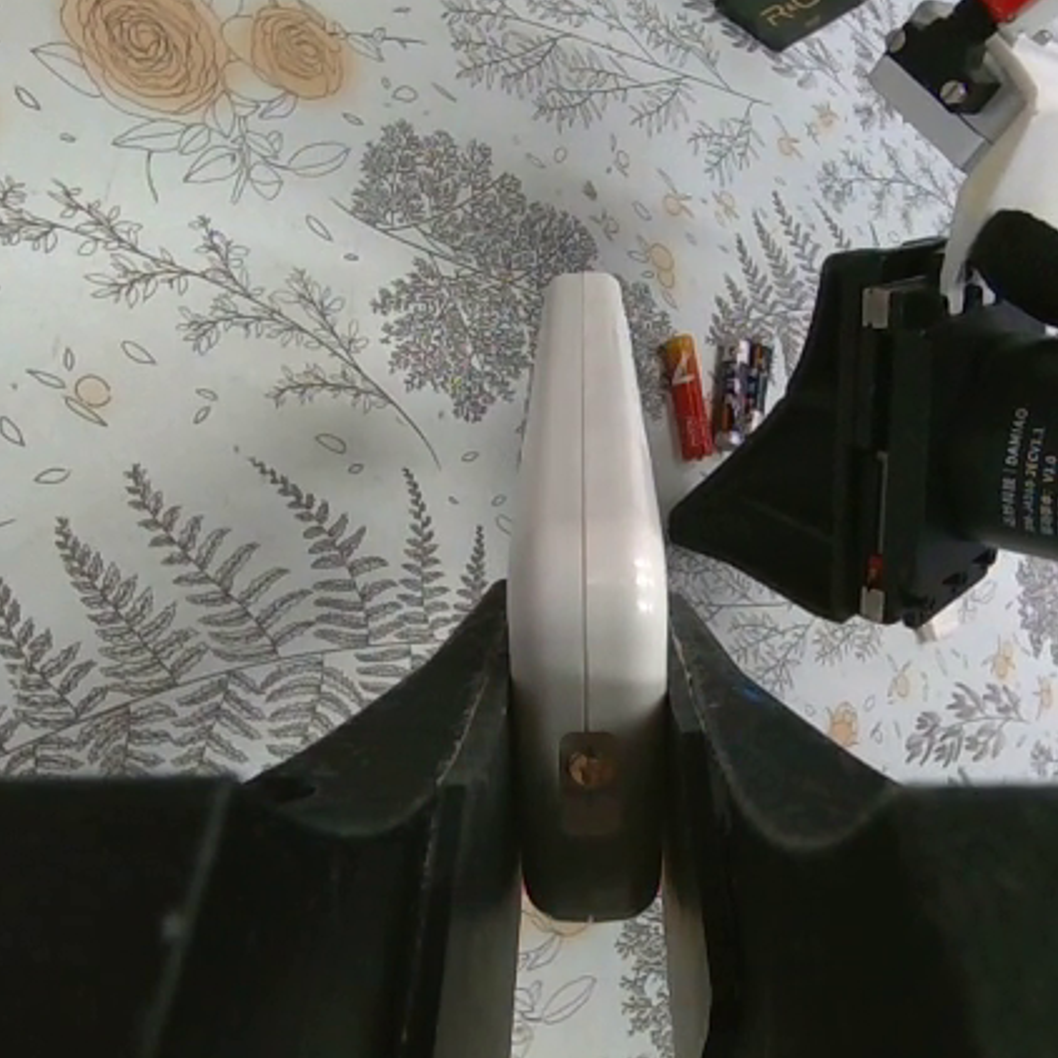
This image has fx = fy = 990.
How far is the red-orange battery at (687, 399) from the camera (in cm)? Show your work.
Real span ≈ 4.3 cm
Endpoints: (675, 338), (699, 458)
Span in the image = √((699 − 675)² + (458 − 338)²) = 122 px
Distance from the camera = focal length × real span ÷ span in the image = 990 × 4.3 ÷ 122 = 34.9 cm
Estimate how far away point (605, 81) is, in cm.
35.3
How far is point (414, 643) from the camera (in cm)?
26.6
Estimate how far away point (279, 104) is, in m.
0.264
